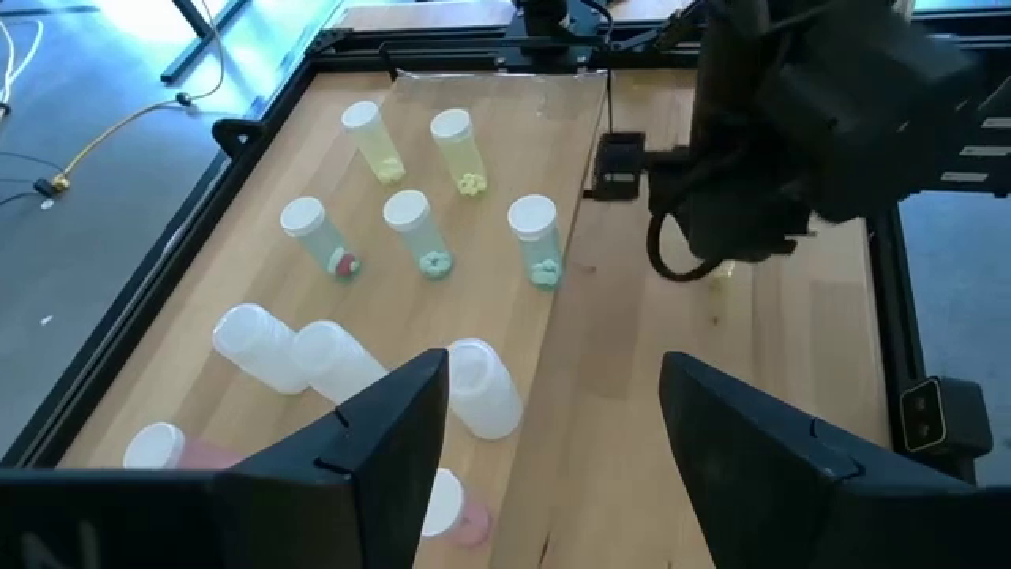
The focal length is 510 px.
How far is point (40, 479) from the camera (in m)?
0.035
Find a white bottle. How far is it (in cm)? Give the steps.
Position in the image: (250, 339)
Edge pixels: (248, 374), (284, 324)
Apparent size = √((284 - 248)² + (374 - 324)²) = 62 px
Real size ≈ 3.5 cm
Distance = focal length · real size / apparent size = 510 · 3.5 / 62 = 28.8 cm
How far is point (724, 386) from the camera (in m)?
0.085
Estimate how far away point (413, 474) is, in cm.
7.9
